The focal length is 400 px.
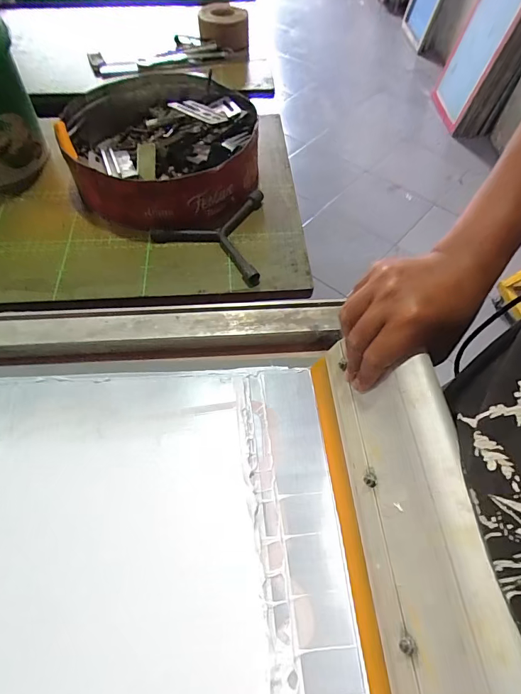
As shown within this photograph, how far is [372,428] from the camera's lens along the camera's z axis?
30.9 centimetres

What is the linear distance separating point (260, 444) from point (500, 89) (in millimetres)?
2598

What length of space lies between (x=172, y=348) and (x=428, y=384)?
253mm

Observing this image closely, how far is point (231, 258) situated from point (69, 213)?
9.34 inches

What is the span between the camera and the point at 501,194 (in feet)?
1.08

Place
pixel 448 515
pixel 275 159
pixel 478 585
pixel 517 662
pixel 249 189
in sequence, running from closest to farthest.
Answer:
pixel 517 662, pixel 478 585, pixel 448 515, pixel 249 189, pixel 275 159

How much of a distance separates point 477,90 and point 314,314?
96.44 inches

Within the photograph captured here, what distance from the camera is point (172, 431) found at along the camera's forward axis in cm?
37.1

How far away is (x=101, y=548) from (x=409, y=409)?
264 mm

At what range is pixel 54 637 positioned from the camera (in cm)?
28.9

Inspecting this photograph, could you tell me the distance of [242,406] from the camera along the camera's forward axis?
0.39 m

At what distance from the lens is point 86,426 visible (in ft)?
1.22

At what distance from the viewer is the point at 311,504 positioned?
340mm

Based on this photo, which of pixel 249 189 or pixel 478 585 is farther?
pixel 249 189

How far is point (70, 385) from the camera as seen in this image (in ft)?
1.29

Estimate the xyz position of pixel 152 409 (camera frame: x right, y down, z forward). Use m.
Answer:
(-0.104, 0.060, 0.383)

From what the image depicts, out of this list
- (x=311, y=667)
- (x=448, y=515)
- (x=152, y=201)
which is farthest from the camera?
(x=152, y=201)

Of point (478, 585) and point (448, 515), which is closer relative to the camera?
point (478, 585)

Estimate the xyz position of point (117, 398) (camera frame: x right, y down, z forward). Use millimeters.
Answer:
(-139, 50, 387)

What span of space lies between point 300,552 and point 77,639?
174 mm

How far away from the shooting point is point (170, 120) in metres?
0.58

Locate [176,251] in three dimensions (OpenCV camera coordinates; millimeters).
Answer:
(-107, -121, 508)

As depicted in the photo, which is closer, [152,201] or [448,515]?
[448,515]
